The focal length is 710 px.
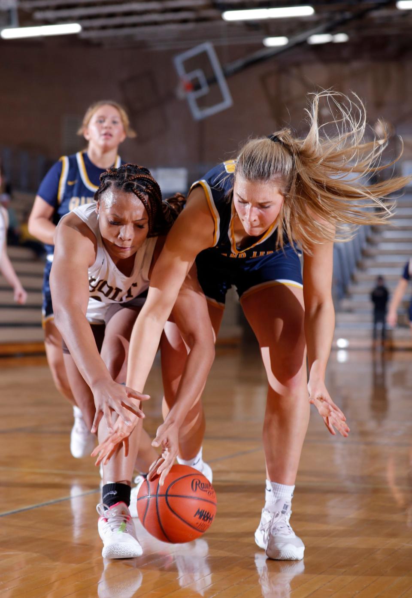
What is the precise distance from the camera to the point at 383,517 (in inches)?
109

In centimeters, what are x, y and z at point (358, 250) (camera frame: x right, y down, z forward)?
(358, -114, 1669)

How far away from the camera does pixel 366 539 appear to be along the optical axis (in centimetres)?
249

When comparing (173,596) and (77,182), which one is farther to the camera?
(77,182)

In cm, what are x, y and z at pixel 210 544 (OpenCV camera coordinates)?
(2, 85, 247)

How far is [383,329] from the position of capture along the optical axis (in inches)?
563

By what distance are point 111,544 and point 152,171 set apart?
14767mm

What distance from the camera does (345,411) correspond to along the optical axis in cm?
578

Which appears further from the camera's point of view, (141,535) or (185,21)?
(185,21)

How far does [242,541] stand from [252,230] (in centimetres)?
110

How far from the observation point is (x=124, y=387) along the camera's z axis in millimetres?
1981

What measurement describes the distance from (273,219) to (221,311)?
775 millimetres

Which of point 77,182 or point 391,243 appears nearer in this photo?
point 77,182

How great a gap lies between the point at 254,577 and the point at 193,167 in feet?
52.3

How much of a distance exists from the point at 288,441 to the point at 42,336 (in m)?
11.2

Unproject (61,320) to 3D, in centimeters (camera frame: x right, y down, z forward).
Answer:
(-44, 6, 216)

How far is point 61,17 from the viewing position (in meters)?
17.1

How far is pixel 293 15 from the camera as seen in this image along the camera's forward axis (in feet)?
54.0

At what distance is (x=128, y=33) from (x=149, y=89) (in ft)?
5.18

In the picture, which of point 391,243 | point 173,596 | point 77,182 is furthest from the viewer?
point 391,243

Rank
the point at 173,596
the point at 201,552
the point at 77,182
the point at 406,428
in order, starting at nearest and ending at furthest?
the point at 173,596 < the point at 201,552 < the point at 77,182 < the point at 406,428

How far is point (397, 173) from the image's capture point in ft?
56.0

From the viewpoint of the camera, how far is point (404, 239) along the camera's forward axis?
54.7 feet
